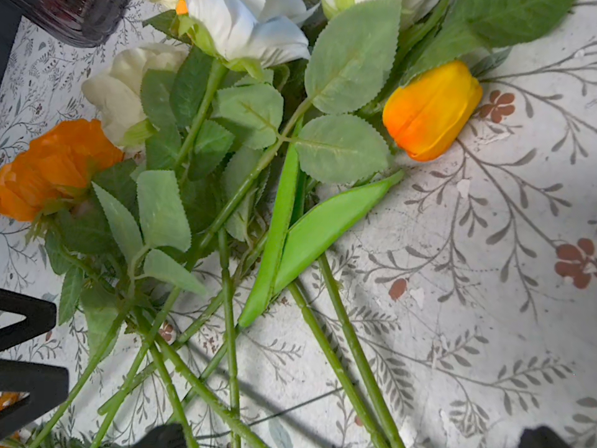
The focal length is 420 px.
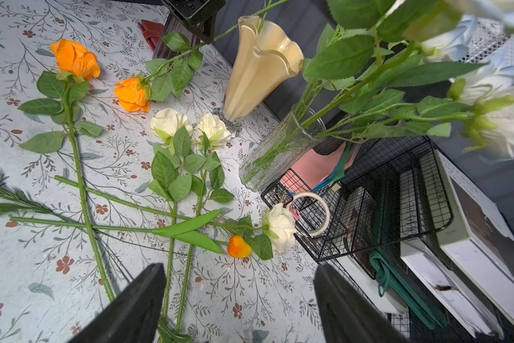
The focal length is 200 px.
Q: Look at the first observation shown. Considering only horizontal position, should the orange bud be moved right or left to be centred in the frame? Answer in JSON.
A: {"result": "left"}
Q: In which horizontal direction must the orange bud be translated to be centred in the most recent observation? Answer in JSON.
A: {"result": "right"}
